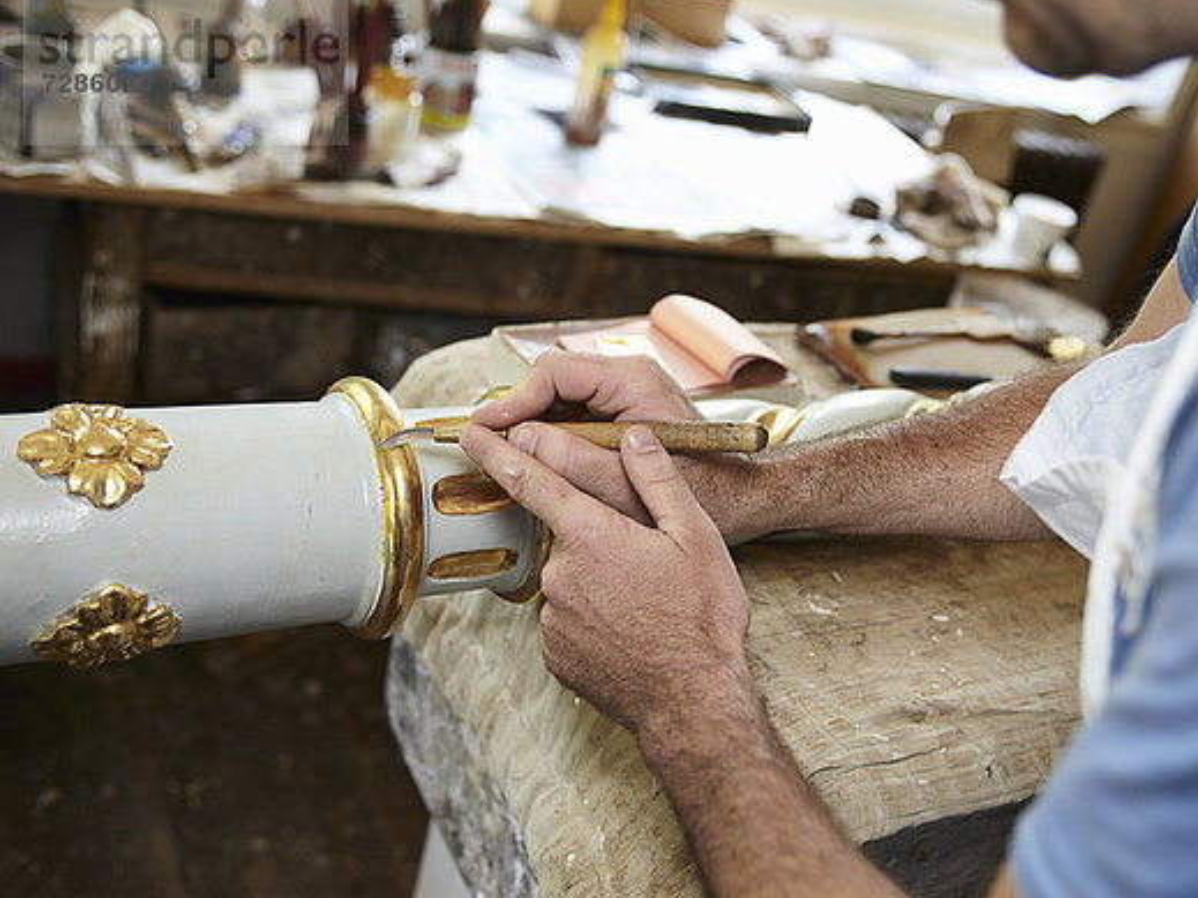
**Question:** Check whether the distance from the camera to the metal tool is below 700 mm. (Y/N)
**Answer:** N

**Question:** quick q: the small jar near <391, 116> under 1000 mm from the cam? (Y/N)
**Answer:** N

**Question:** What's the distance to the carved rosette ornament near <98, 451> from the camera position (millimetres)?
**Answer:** 862 mm

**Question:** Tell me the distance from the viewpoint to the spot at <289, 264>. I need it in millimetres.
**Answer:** 1604 mm

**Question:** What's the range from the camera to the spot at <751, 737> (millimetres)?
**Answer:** 849 mm

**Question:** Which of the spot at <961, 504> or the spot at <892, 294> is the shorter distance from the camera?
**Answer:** the spot at <961, 504>

